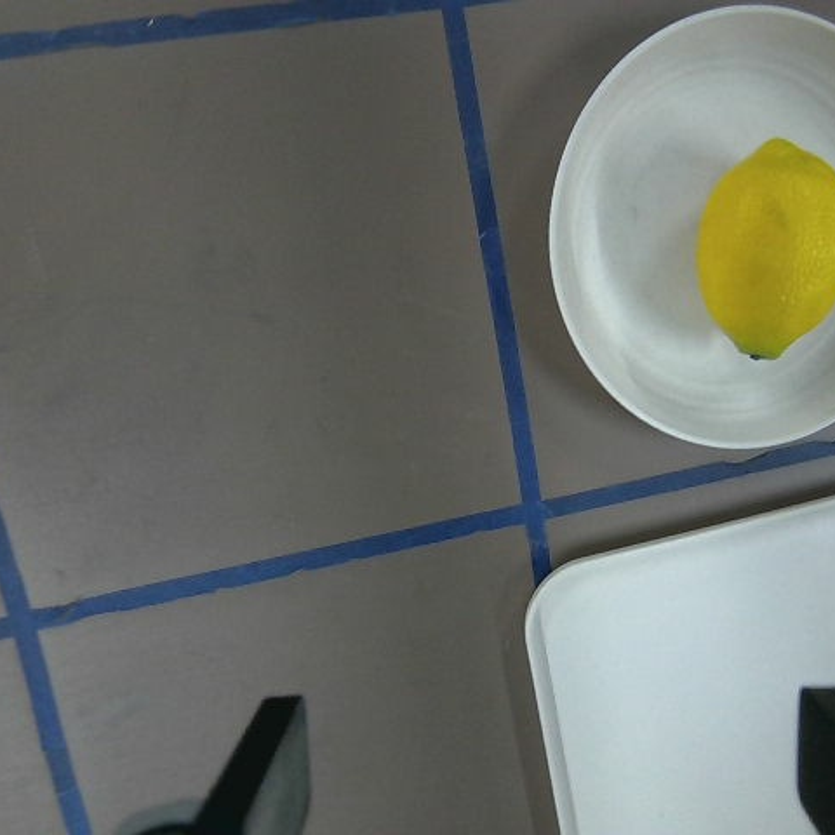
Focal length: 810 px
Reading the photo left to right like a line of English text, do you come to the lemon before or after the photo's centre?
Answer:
After.
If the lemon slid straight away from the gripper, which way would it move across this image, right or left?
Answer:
Right.
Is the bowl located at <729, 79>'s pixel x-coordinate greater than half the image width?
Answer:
Yes.
